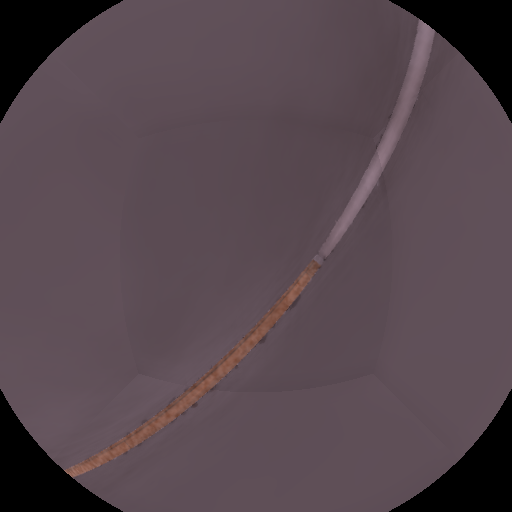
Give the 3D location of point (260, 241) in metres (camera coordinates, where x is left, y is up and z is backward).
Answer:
(-0.006, 0.020, -0.243)

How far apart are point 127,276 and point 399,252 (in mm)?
170

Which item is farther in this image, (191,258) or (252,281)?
(252,281)

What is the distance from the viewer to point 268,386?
120mm

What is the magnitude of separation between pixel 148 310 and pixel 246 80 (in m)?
0.19

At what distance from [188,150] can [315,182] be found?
24.9 cm

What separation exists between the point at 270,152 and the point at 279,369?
0.642 feet

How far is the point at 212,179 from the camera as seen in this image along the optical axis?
0.10 meters

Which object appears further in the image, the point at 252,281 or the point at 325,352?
the point at 252,281

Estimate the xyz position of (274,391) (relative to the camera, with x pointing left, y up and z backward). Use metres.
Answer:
(-0.013, -0.098, -0.099)

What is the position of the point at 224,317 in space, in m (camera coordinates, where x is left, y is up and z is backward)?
(0.070, -0.136, -0.363)

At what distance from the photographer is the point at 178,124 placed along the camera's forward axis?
0.194 feet

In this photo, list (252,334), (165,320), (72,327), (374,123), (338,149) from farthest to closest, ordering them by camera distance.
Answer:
(252,334) → (374,123) → (338,149) → (165,320) → (72,327)

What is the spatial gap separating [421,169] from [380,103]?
0.48 metres

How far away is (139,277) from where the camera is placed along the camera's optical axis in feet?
0.33

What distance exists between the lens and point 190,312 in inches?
8.05

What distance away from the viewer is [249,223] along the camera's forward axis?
183mm

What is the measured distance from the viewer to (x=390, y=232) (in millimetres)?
118

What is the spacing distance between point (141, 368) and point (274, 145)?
32.4cm

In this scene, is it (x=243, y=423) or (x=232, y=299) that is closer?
(x=243, y=423)

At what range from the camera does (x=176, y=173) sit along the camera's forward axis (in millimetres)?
79

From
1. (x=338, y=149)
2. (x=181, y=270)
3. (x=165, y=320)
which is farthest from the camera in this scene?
(x=338, y=149)

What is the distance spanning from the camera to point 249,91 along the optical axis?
6.9cm
